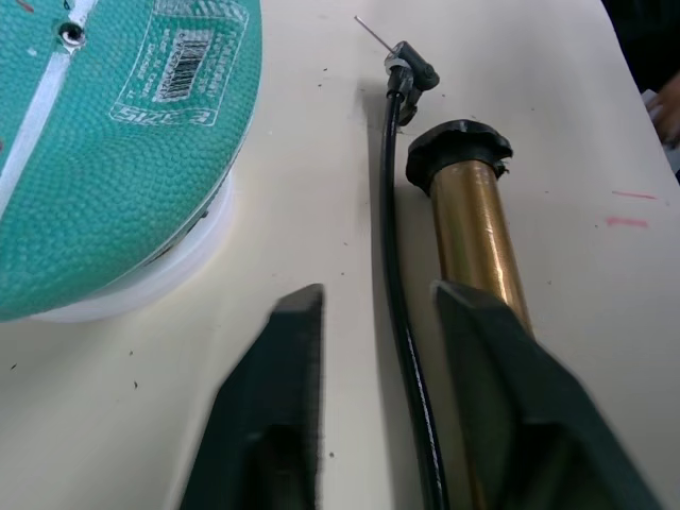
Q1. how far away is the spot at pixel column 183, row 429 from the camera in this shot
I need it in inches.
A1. approximately 5.2 inches

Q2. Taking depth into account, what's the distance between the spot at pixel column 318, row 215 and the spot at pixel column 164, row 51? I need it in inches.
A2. approximately 3.4 inches

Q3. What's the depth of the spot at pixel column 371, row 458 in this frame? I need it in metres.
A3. approximately 0.132 metres

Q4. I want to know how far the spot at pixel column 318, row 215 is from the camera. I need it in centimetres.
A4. approximately 18.3 centimetres

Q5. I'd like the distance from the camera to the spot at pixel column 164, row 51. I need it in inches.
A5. approximately 4.8 inches

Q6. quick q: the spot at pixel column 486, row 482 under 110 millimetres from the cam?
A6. yes

